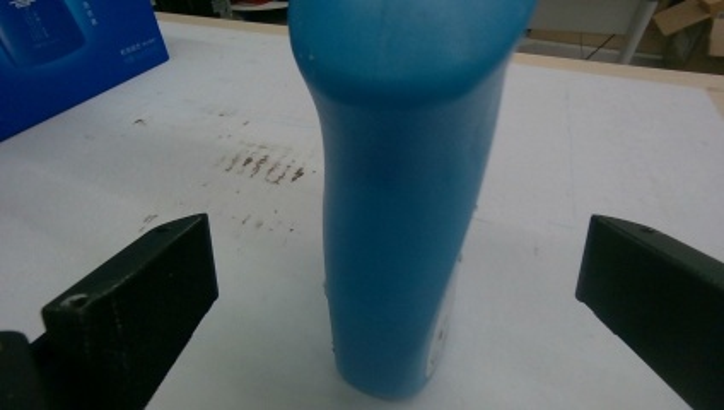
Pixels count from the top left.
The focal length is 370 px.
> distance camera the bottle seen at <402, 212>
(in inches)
Depth: 3.5 in.
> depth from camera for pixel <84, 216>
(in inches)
9.9 in from the camera.
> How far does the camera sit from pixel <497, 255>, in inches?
8.5 in from the camera.
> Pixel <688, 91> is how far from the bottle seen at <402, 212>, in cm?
I'd say 42.5 cm.
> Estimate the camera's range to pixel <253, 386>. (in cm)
Approximately 16.6 cm.
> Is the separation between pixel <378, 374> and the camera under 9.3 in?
yes
